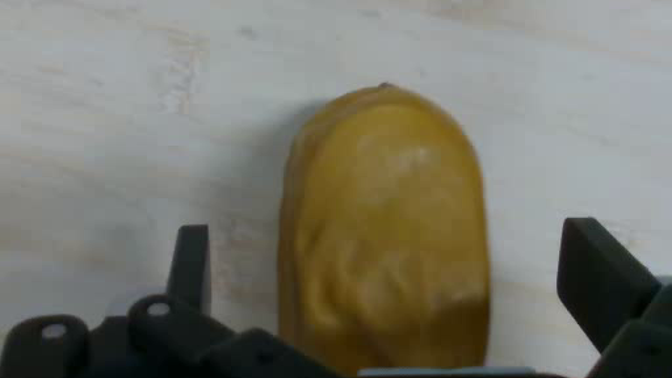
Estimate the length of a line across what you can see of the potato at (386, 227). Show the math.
Real span ≈ 5.1 cm
Edges: (280, 231), (486, 225)
Span in pixels = √((486 − 280)² + (231 − 225)²) = 206 px
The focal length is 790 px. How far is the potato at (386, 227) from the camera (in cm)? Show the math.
Distance = focal length × real span / span in pixels = 790 × 5.1 / 206 = 19.6 cm
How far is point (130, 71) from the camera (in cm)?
23.6
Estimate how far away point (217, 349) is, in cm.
11.8
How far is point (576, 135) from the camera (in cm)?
23.9
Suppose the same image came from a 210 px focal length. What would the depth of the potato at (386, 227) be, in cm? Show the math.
Distance = focal length × real span / span in pixels = 210 × 5.1 / 206 = 5.2 cm
